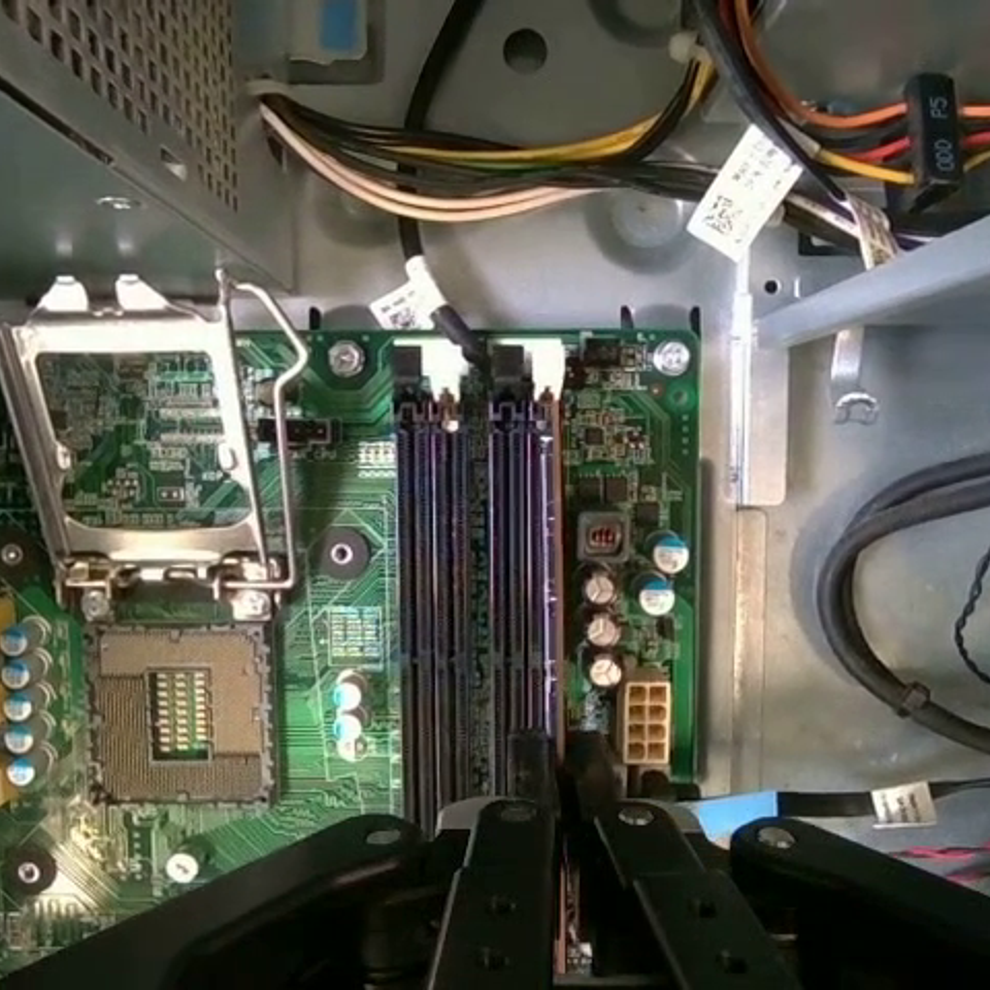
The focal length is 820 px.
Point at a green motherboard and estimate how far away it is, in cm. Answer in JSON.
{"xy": [648, 454], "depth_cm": 18.4}
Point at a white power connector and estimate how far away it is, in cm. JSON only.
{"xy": [644, 722], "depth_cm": 17.7}
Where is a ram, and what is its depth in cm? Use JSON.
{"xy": [555, 576], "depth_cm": 17.4}
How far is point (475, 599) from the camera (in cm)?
18.1
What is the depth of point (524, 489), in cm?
17.7
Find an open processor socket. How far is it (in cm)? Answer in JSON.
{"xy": [182, 710], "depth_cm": 18.6}
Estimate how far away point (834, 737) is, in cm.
20.6
